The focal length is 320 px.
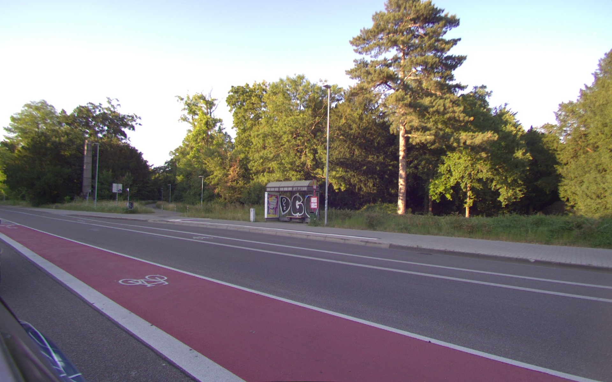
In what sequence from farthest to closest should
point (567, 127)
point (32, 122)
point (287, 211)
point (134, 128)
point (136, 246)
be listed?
point (134, 128) > point (32, 122) > point (567, 127) > point (287, 211) > point (136, 246)

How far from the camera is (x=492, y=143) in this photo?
1462 inches

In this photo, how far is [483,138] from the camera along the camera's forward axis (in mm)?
30460

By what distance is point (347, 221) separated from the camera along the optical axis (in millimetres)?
19114

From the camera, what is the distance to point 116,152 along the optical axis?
5974cm

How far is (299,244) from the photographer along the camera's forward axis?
1221cm

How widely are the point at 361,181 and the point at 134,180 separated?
42.1m

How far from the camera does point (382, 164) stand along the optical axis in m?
45.9

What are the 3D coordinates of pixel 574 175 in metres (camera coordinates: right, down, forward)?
(28.16, -1.48, 32.83)

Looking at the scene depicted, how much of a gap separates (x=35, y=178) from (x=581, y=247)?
65.7 m

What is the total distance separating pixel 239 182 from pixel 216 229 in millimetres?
18929

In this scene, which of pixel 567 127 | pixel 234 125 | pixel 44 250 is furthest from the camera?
pixel 234 125

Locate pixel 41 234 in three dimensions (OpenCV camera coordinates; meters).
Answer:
(-11.41, 1.90, 13.98)

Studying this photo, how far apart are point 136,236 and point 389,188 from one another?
1566 inches

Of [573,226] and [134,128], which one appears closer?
[573,226]

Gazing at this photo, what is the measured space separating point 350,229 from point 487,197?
40.3m

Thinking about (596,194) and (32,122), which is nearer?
(596,194)

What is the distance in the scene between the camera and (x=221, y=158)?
4239cm

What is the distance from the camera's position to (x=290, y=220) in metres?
23.6

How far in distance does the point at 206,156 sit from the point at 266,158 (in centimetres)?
824

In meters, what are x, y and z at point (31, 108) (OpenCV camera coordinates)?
(-51.70, -15.21, 60.99)

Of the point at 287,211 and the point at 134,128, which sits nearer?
the point at 287,211

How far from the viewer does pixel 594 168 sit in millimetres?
30071
